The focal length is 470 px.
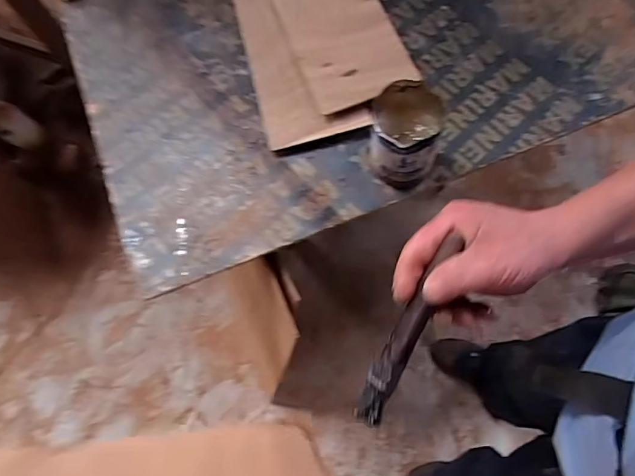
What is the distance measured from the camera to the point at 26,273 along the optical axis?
1.43 meters

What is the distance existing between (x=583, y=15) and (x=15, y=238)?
152.4cm

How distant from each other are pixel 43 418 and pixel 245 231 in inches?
40.78

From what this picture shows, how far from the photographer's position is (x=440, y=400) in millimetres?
1224

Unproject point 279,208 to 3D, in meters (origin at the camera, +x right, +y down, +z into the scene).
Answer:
(-0.048, -0.039, 0.622)

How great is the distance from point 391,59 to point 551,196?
98.6cm

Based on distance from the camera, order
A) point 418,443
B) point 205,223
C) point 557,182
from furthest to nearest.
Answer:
point 557,182
point 418,443
point 205,223

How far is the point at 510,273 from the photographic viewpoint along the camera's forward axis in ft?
0.98

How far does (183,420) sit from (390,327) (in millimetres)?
586

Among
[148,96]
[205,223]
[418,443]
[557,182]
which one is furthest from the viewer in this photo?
[557,182]

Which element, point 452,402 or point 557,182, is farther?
point 557,182

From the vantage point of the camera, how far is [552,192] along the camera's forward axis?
1394 millimetres

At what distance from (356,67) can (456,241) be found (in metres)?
0.41

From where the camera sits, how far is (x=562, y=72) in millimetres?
642

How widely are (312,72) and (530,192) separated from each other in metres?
0.98

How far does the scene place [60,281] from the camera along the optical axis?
142.5 cm

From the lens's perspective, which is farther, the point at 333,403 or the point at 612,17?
the point at 333,403

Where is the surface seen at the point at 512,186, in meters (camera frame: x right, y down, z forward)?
(0.585, -0.154, 1.373)

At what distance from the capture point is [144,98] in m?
0.69

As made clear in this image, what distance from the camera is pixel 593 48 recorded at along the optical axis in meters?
0.66

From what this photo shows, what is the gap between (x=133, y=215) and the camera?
62.5cm

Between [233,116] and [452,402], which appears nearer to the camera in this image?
[233,116]

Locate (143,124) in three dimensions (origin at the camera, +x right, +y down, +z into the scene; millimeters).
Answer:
(-238, -157, 674)
